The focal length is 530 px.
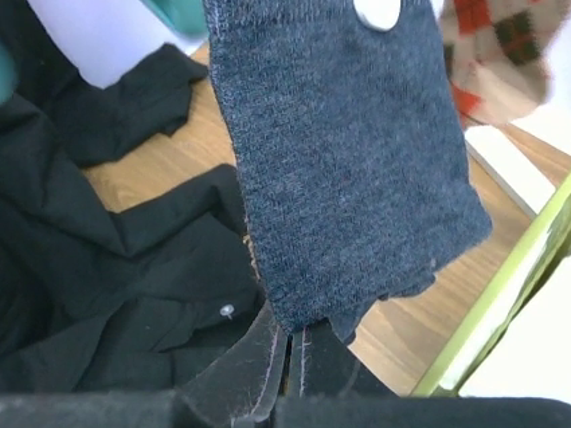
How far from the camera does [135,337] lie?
462 millimetres

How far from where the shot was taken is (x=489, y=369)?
35.5 cm

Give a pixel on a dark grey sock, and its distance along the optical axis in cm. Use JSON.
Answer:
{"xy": [341, 137], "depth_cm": 11.7}

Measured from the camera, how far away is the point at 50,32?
1.841 feet

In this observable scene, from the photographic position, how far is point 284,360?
0.094 metres

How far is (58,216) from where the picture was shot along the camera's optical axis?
51.6cm

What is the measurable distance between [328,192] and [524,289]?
317 mm

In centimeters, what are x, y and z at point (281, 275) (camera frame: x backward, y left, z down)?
(-10.5, 0.1, 1.2)

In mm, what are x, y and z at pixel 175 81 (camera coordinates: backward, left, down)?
(-610, 124, -150)

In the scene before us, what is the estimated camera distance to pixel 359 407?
0.107 feet

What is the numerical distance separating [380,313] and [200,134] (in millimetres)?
285

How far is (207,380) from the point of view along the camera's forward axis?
0.281ft

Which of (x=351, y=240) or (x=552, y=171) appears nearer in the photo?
(x=351, y=240)

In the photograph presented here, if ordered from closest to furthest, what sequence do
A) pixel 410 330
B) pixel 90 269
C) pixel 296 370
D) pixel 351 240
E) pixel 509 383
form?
pixel 296 370 → pixel 351 240 → pixel 509 383 → pixel 410 330 → pixel 90 269

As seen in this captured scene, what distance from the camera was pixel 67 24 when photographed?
1.872ft

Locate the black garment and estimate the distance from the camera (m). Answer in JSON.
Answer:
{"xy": [46, 244], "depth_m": 0.512}

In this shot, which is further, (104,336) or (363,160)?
(104,336)

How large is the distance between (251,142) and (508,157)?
455 mm

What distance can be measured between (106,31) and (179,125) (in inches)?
5.25
